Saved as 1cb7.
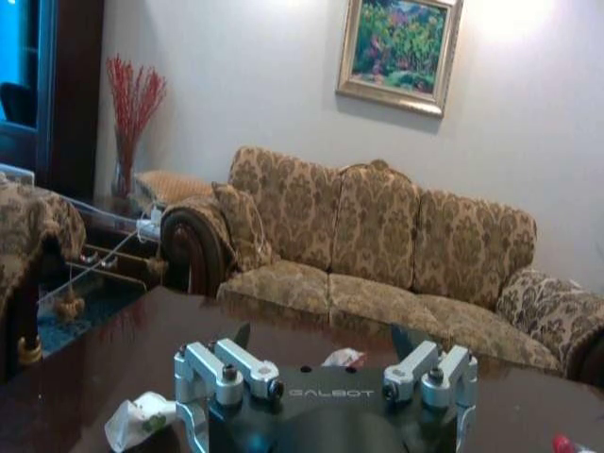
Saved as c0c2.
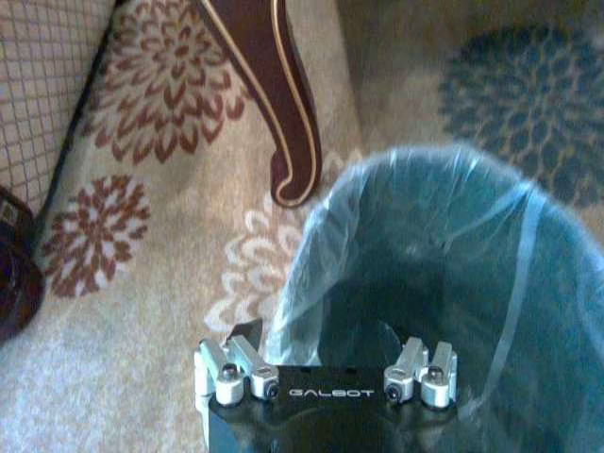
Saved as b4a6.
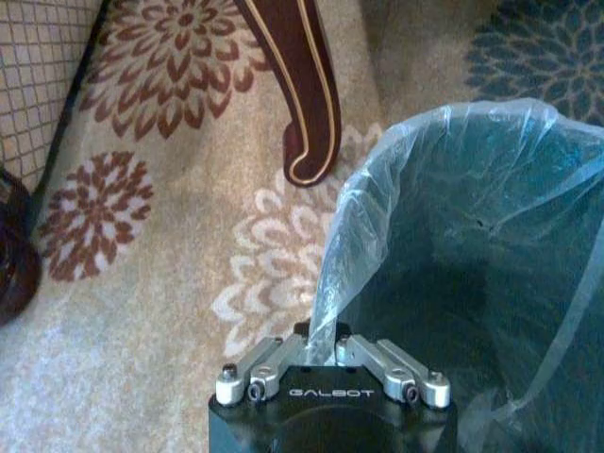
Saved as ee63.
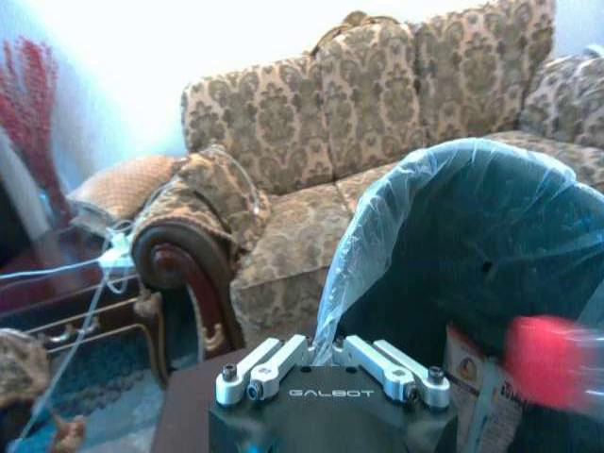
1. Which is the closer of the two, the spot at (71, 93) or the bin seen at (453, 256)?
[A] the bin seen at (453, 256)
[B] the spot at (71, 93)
A
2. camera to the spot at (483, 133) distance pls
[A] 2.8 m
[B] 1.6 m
B
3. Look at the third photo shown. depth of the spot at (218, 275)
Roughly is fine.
0.6 m
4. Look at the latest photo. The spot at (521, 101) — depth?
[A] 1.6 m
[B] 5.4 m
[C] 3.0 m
A
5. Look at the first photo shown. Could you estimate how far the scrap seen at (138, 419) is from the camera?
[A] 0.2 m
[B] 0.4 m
B
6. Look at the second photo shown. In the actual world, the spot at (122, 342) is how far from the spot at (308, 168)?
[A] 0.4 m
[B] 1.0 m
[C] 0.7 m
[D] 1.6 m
A
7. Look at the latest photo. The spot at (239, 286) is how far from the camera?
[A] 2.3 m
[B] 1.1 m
B
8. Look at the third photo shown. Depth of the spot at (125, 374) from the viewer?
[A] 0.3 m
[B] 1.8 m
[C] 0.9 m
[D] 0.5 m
D
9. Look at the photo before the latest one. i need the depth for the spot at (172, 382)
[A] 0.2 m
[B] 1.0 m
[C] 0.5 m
C
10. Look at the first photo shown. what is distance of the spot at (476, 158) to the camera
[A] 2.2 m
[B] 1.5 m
A
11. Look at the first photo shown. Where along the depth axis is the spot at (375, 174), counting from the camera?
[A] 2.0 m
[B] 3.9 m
A
